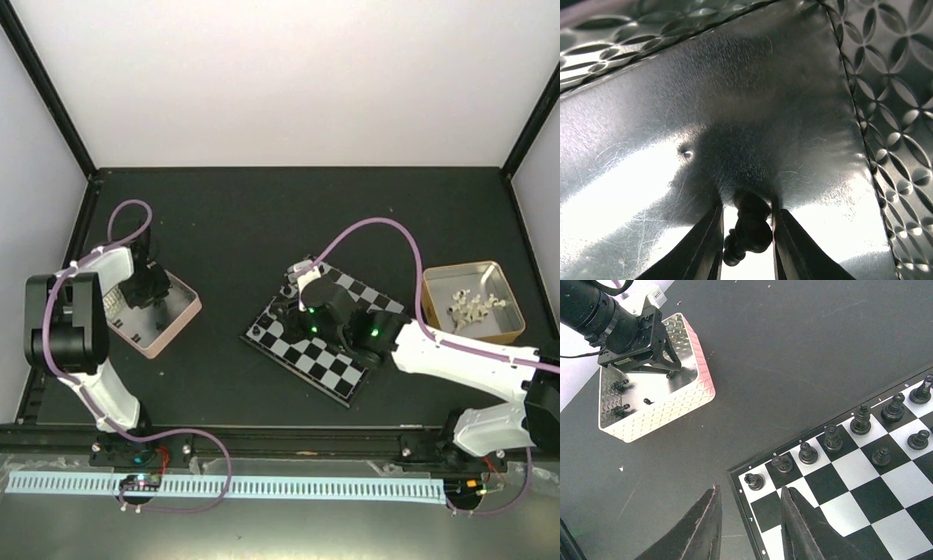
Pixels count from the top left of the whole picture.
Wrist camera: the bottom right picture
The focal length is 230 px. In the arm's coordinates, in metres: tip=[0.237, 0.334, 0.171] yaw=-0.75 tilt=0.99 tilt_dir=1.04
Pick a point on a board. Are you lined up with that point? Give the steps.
Board: pixel (854, 469)
Going straight down, the gripper lands at: (799, 526)
Gap right in the image ≈ 0.061 m
Gap up in the image ≈ 0.049 m
Image right, in the arm's axes = (cos(yaw), sin(yaw)) = (cos(-0.75), sin(-0.75)) = (0.732, -0.682)
Image up, in the arm's axes = (-sin(yaw), cos(yaw)) = (0.682, 0.732)
Move = gap right × image right + gap up × image up = 0.061 × (0.732, -0.682) + 0.049 × (0.682, 0.732) = (0.078, -0.006) m
New position = tip + move = (0.237, 0.334) + (0.078, -0.006) = (0.315, 0.328) m
Distance to move = √(0.078² + (-0.006)²) = 0.078 m
Lined up (within 0.02 m)? 0.078 ≥ 0.02, so no
